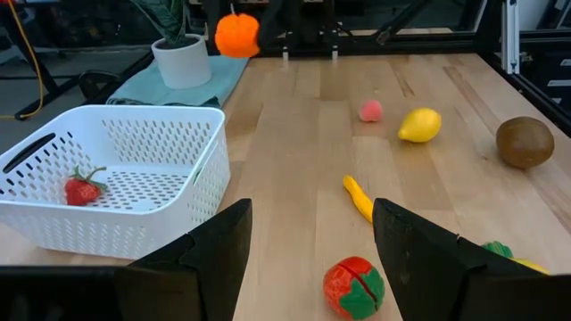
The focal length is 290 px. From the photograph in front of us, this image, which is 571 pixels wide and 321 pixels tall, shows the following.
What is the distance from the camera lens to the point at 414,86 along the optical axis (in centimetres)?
50.7

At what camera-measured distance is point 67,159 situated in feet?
1.077

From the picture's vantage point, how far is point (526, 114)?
424 millimetres

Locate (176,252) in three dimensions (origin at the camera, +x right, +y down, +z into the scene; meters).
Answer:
(-0.026, 0.020, 0.066)

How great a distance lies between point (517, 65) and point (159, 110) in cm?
60.9

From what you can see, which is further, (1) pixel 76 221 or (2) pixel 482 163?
(2) pixel 482 163

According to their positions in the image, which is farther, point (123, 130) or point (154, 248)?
point (123, 130)

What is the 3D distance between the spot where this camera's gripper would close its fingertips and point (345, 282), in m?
0.118

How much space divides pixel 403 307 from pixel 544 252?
26.0 cm

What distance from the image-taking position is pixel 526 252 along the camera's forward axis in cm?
25.4

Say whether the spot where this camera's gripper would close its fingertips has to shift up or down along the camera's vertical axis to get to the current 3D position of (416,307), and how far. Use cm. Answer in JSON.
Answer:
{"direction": "down", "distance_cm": 1.9}

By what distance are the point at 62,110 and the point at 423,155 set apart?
9.132ft

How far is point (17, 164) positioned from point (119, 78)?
336 millimetres

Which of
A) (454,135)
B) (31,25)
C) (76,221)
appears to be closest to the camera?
(76,221)

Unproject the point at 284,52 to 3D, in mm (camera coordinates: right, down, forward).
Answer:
(-9, -243, 630)

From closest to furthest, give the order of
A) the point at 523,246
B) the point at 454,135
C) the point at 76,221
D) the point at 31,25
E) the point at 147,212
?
1. the point at 147,212
2. the point at 76,221
3. the point at 523,246
4. the point at 454,135
5. the point at 31,25

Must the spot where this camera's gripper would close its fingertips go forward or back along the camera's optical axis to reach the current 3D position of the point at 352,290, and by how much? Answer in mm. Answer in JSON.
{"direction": "forward", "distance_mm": 90}

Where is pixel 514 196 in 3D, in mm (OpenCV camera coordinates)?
(240, 35, 304)

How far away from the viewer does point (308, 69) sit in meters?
0.590

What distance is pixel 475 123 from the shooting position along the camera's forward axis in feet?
1.356

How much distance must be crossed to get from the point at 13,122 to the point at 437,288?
2.996 metres

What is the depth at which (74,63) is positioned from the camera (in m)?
3.017

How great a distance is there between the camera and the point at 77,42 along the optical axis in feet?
10.609

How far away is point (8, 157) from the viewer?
0.271 m

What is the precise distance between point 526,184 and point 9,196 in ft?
1.732

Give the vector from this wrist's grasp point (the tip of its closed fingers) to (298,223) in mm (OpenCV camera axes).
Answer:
(0, 42, 184)

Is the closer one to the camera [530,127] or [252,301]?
[252,301]
